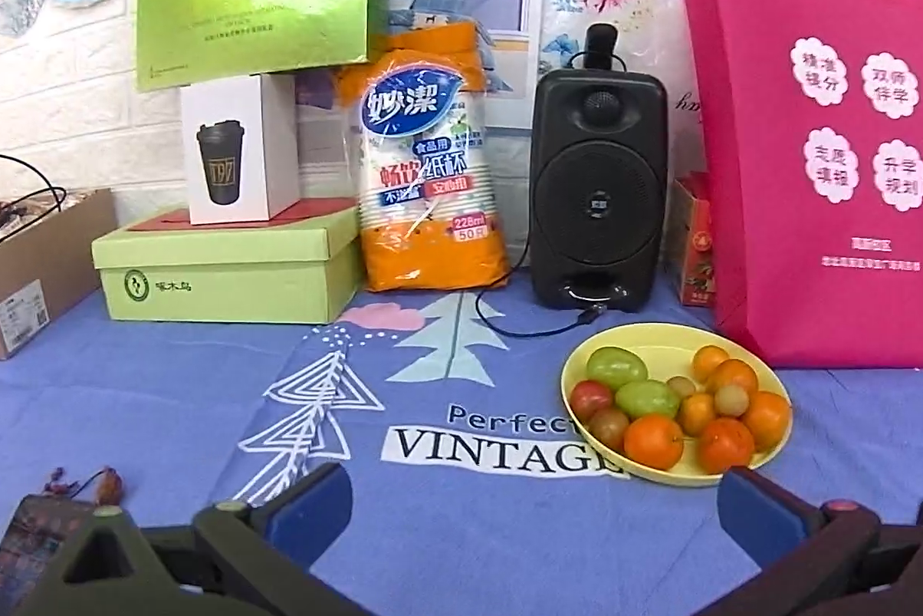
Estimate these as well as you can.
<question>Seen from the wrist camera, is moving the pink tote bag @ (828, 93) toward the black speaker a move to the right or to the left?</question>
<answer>left</answer>
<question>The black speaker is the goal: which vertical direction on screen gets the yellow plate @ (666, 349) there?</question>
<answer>up</answer>
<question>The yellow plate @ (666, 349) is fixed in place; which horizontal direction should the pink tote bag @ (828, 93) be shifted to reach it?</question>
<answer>left</answer>
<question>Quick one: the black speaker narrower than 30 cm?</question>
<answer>yep</answer>
